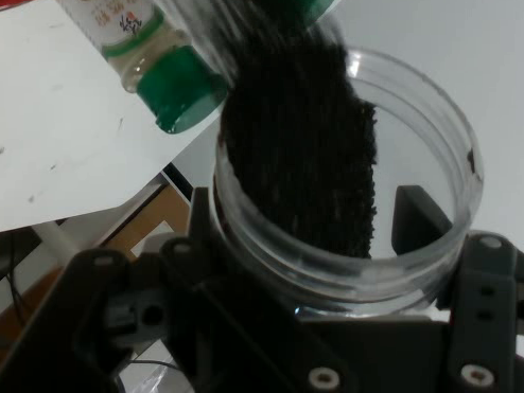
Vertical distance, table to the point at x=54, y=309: 153 mm.
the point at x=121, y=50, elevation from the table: 63 mm.
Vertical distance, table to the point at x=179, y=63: 85 mm.
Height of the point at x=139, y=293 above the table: 159 mm.
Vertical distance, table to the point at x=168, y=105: 96 mm.
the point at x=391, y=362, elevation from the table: 196 mm.
